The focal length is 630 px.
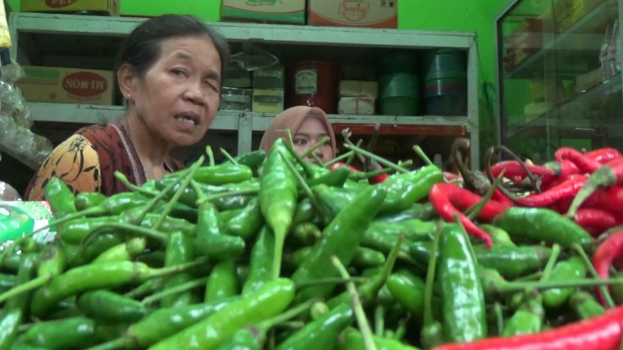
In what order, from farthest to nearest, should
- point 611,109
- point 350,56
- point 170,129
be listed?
point 350,56 → point 611,109 → point 170,129

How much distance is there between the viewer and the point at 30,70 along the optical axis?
11.2 ft

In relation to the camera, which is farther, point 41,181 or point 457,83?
point 457,83

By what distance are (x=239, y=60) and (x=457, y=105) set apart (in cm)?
126

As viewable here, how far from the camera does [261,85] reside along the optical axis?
349 cm

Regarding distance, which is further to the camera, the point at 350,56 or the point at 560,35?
the point at 350,56

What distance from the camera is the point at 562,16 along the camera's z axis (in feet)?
10.7

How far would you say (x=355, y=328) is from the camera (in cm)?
57

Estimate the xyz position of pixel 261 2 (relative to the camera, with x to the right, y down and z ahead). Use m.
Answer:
(-0.28, -0.96, 3.50)

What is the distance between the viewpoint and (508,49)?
3893 mm

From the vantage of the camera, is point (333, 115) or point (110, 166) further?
point (333, 115)

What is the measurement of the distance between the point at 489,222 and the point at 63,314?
1.73 ft

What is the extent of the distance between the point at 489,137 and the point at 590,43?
3.75ft

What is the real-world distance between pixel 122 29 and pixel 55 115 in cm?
58

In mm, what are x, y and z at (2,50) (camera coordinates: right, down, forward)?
(-1142, -458, 2320)

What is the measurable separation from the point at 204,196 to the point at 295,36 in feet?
9.20

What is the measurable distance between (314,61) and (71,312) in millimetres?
2969

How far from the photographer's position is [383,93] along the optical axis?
3557mm

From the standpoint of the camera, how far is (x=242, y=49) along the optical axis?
3.60m

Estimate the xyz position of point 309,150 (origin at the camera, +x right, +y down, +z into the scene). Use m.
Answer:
(0.00, -0.04, 0.95)

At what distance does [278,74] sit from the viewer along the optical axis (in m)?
3.53

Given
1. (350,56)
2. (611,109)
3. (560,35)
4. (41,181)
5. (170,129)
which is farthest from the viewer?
(350,56)

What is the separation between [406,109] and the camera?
11.5 ft
